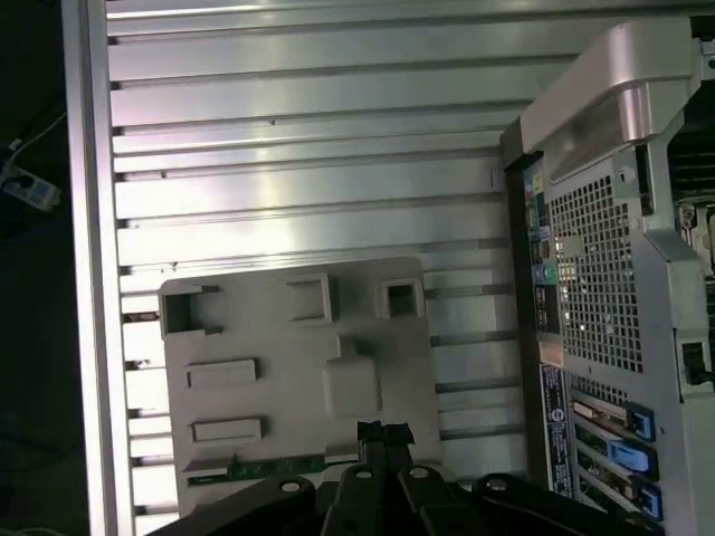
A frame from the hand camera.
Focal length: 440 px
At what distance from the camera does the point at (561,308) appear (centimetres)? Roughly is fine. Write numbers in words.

thirty-two centimetres

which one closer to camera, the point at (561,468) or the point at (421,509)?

the point at (421,509)

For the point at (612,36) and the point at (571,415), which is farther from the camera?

the point at (571,415)

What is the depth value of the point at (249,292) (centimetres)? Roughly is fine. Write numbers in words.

thirty-six centimetres

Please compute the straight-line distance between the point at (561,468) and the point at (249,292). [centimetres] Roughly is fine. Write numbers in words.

twenty-nine centimetres

